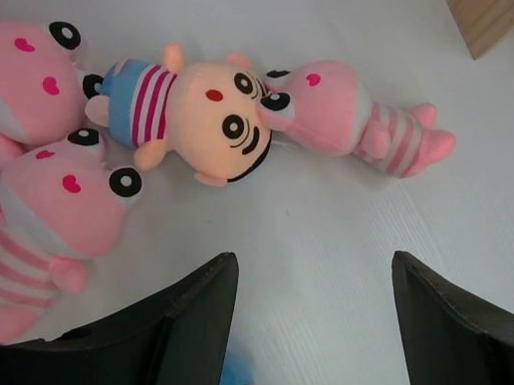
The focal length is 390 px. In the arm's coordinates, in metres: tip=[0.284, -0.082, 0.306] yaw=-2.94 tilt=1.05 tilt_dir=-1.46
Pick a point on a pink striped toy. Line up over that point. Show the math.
Pink striped toy: pixel (39, 90)
Going straight down, the gripper lands at: (276, 273)
Offset right in the picture ~ -0.222 m
Offset up in the picture ~ 0.164 m
Picture right, in the arm's axes = (cos(yaw), sin(yaw)) = (cos(-2.94), sin(-2.94)) = (-0.980, -0.200)
Picture up, in the arm's axes = (-sin(yaw), cos(yaw)) = (0.200, -0.980)
Move = offset right * picture right + offset up * picture up = -0.222 * (-0.980, -0.200) + 0.164 * (0.200, -0.980) = (0.250, -0.116) m
Goal = tip + move = (0.284, -0.082) + (0.250, -0.116) = (0.534, -0.198) m
Length of the move = sqrt(0.250**2 + (-0.116)**2) = 0.276 m
Lined up before moving (within 0.02 m)? 0.276 >= 0.02, so no
